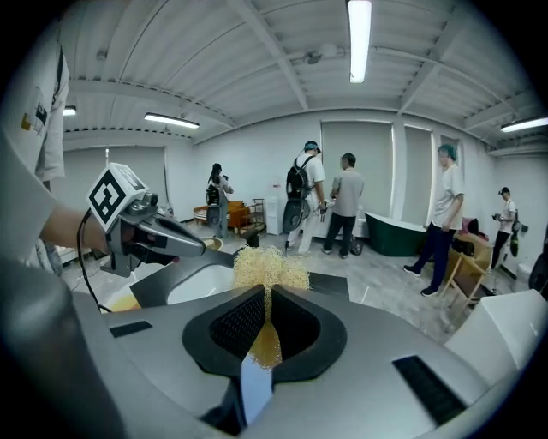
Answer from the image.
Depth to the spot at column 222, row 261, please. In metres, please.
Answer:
approx. 0.61 metres
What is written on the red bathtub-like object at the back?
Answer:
The bathtub-like object at the back is dark green, not red, and no writing can be made out on it.
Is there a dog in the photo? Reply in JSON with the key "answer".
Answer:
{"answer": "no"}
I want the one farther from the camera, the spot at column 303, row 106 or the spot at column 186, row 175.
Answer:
the spot at column 186, row 175
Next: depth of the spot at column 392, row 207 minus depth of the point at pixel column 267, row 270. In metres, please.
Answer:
approx. 2.05 metres
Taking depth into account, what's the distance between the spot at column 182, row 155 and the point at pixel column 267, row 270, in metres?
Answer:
approx. 4.82 metres
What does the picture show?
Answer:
A fisheye view from a gripper holding a yellowish, stringy clump between its dark jaws, with another gripper device on the left and several people standing in a white room behind.
